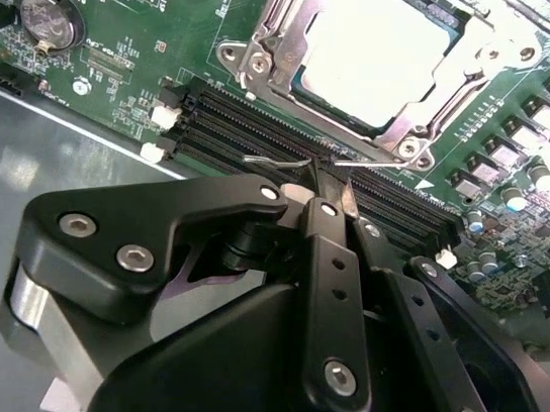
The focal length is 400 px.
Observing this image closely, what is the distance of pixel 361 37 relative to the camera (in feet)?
0.448

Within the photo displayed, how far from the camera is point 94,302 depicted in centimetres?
7.0

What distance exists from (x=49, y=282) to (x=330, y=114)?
12.1cm

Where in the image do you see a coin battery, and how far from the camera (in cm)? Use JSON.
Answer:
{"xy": [49, 18], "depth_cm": 15.4}

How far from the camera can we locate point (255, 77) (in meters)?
0.157

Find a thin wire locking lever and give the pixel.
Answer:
(274, 164)

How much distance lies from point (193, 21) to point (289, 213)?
0.281 feet

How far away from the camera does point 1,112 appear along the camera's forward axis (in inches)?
6.85

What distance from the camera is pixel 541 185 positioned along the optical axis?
0.533 ft

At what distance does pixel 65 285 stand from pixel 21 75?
0.150 metres

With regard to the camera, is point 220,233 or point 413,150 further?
point 413,150

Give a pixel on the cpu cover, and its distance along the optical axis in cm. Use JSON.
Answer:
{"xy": [268, 42], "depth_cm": 14.6}

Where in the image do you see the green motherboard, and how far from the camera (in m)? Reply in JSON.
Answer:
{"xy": [122, 58], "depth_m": 0.166}

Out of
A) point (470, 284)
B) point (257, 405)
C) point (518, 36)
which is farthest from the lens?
point (470, 284)

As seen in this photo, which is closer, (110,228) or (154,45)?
(110,228)

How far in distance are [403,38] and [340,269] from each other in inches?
3.42

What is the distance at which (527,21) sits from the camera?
0.424 feet

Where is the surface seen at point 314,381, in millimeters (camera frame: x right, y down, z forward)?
(6, 27, 62)

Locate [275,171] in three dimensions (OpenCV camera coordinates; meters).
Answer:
(0.000, -0.016, 0.188)

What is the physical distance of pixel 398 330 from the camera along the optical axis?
8.5 centimetres

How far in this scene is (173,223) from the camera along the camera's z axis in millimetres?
86
